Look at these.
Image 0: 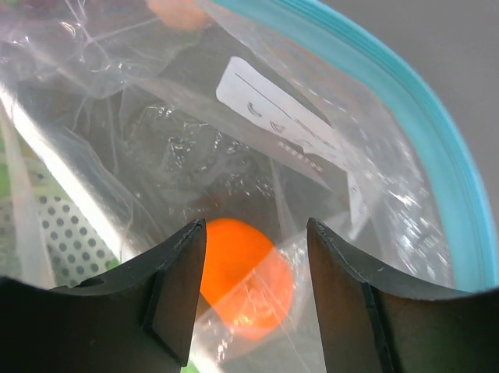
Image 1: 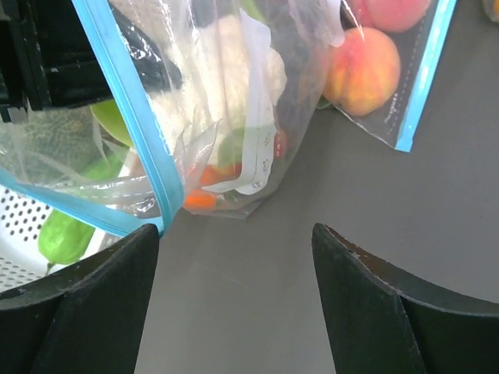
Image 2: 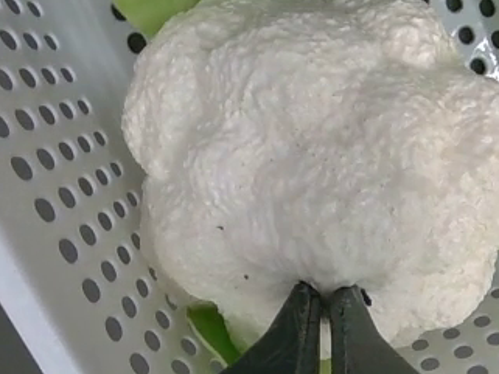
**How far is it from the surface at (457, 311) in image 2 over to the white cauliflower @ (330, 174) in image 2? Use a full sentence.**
Going straight from the surface at (457, 311) in image 2 to the white cauliflower @ (330, 174) in image 2 covers 49 mm.

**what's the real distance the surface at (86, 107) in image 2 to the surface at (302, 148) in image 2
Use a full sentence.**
A string stretched from the surface at (86, 107) in image 2 to the surface at (302, 148) in image 2 would measure 90 mm.

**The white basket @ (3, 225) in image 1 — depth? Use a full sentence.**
Along the camera's viewing axis, the white basket @ (3, 225) in image 1 is 386 mm out.

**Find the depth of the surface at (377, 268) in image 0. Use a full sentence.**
In camera coordinates, the surface at (377, 268) in image 0 has a depth of 86 mm.

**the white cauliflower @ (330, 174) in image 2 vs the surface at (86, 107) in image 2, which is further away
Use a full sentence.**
As for the white cauliflower @ (330, 174) in image 2 and the surface at (86, 107) in image 2, the farther away is the surface at (86, 107) in image 2.

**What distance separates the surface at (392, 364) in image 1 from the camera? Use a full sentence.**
The z-distance from the camera to the surface at (392, 364) in image 1 is 72 mm.

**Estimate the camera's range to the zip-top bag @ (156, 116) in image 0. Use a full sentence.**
From the look of it, the zip-top bag @ (156, 116) in image 0 is 260 mm from the camera.

